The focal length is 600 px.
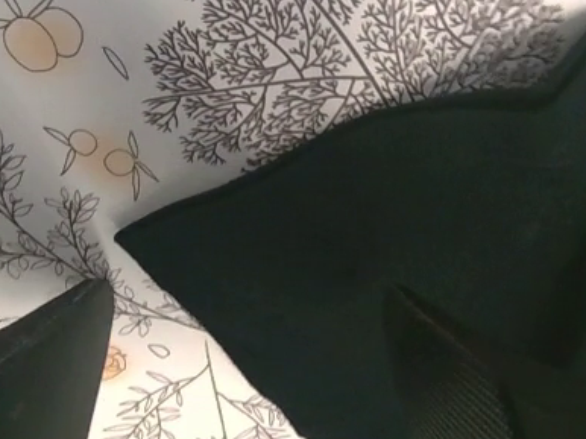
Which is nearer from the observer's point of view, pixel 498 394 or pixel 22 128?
pixel 498 394

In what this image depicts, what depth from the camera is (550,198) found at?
14.6cm

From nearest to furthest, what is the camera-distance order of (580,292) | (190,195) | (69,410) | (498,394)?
1. (498,394)
2. (69,410)
3. (190,195)
4. (580,292)

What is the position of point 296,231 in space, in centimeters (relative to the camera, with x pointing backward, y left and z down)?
(-14.4, -0.1, 0.3)

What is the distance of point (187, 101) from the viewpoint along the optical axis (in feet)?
0.402

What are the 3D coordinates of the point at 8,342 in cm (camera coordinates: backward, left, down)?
(-9.8, 4.9, 2.1)

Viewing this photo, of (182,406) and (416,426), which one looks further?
(182,406)

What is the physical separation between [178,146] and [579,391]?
87 mm

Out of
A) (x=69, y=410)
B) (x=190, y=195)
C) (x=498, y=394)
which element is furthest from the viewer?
(x=190, y=195)

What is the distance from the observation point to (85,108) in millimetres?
119

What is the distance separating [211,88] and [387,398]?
0.380ft

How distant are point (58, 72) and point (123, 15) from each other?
0.69 inches

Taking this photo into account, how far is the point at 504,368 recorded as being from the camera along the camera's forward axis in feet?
0.305

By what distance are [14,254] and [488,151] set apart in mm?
112

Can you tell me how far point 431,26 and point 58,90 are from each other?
0.076m

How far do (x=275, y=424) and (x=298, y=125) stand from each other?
0.112 meters

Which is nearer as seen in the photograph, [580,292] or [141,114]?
[141,114]

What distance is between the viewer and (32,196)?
12.9 cm

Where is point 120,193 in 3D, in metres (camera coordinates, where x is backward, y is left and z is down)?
(-0.133, 0.039, -0.006)

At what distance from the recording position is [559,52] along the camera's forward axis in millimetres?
132

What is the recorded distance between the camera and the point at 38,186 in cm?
12.8

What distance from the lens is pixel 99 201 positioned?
133mm

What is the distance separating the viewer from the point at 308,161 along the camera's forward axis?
5.34 inches
